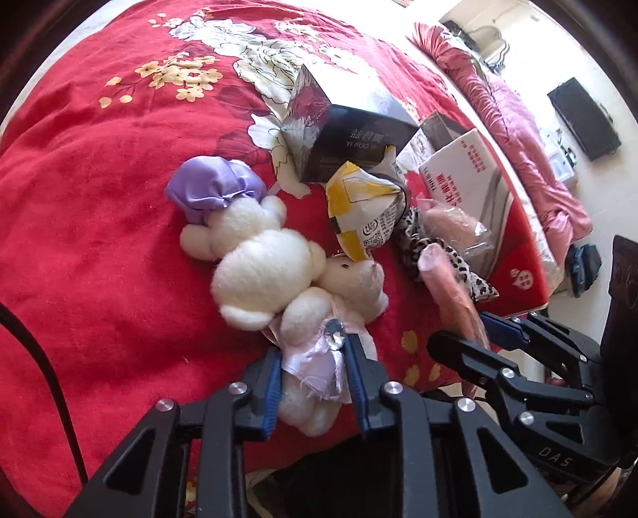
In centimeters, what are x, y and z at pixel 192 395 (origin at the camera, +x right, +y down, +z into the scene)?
(-6.1, 5.7, 9.9)

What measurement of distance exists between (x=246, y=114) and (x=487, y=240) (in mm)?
213

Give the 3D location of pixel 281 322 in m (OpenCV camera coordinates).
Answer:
(-0.015, 0.019, 0.104)

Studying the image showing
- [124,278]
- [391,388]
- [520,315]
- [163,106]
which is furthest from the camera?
[520,315]

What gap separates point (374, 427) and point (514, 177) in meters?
0.847

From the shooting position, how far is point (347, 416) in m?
0.135

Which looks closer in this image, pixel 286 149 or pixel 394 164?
pixel 394 164

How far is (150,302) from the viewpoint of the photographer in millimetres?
102

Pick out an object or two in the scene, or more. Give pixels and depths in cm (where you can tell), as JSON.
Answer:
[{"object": "red quilt", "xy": [99, 238]}, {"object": "bear", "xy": [319, 318], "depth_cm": 10.9}]

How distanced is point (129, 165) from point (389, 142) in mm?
176

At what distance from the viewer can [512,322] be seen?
0.405 feet

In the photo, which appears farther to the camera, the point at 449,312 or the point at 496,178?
the point at 496,178

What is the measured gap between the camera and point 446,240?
15.4 centimetres

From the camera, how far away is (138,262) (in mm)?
104

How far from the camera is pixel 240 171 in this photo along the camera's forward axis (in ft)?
0.389

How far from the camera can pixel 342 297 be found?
0.415 ft

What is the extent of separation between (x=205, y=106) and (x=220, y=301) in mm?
160

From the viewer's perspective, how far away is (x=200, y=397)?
0.101 metres
